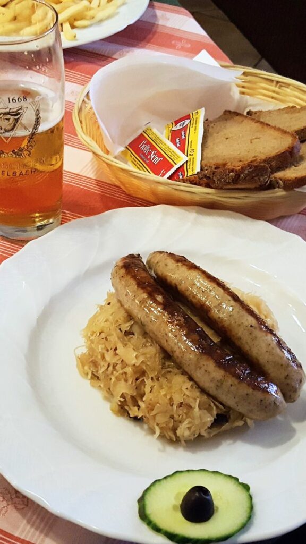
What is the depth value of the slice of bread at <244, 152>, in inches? 34.0 inches
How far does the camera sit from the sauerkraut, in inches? 26.3 inches
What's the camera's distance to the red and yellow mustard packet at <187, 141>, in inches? 34.0 inches
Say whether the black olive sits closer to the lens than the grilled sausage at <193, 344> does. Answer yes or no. yes
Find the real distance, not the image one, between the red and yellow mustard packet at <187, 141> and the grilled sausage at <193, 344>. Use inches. 11.3 inches
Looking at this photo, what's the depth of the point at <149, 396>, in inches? 25.8 inches
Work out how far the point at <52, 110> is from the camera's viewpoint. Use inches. 28.8 inches
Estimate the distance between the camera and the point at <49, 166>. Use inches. 29.4 inches
